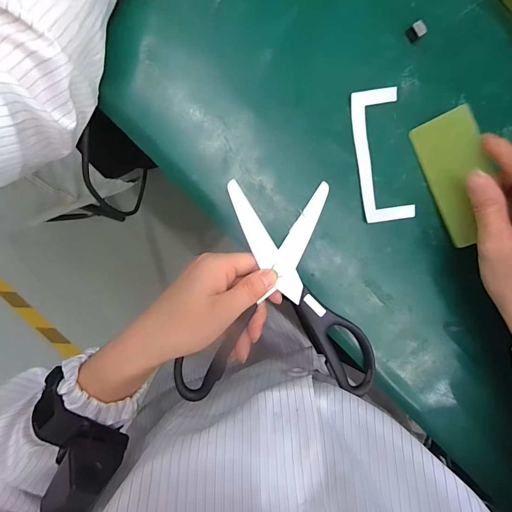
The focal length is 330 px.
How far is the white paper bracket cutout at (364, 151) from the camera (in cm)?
25.3
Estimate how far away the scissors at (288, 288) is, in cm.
25.3
